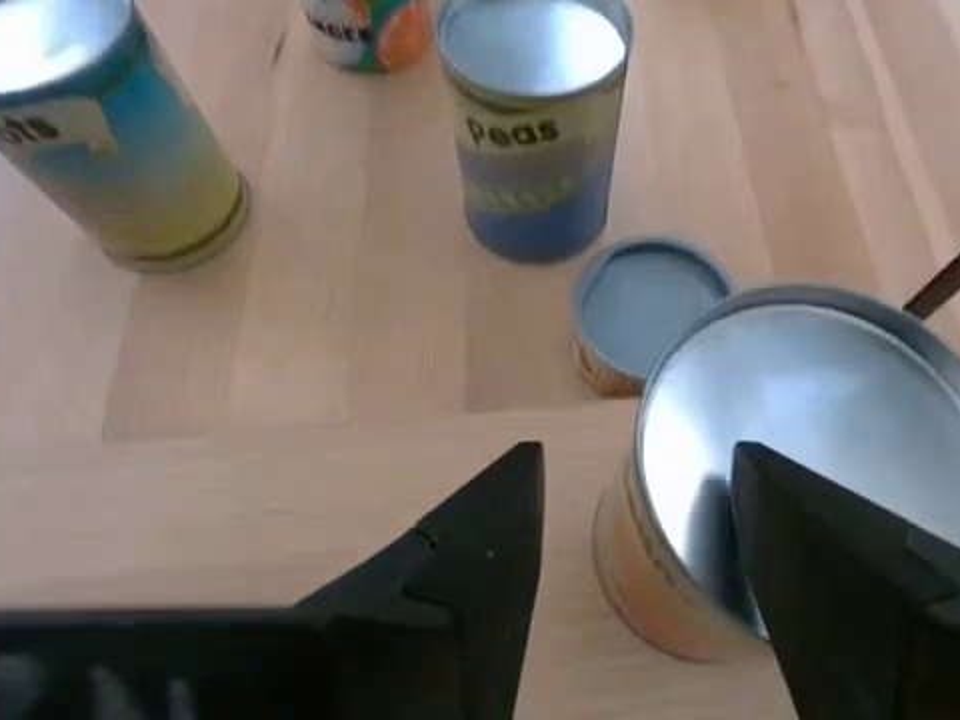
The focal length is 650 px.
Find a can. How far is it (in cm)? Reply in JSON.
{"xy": [59, 79], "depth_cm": 20.0}
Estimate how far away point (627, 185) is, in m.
0.314
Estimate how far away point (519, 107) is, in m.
0.211
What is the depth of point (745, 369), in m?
0.123
